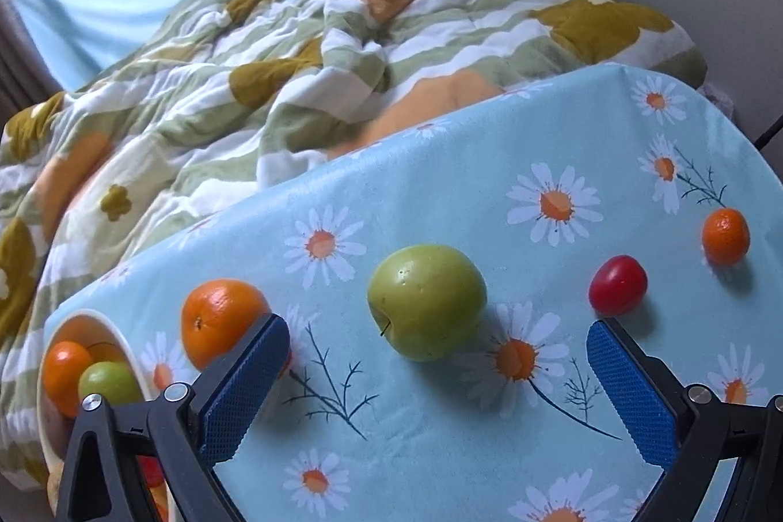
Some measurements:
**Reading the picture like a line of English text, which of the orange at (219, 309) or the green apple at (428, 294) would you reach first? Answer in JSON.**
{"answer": "the orange"}

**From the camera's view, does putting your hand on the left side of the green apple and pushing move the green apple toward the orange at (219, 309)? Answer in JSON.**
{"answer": "no"}

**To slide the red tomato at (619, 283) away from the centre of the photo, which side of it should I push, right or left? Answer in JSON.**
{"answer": "left"}

